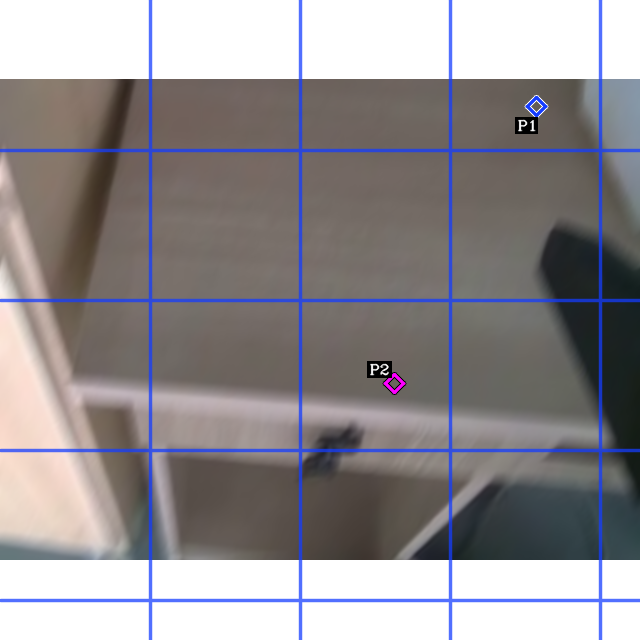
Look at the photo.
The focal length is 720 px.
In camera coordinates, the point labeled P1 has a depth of 59.8 centimeters.
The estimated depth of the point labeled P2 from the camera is 44.5 centimeters.
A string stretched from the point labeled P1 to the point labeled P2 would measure 28.6 centimeters.
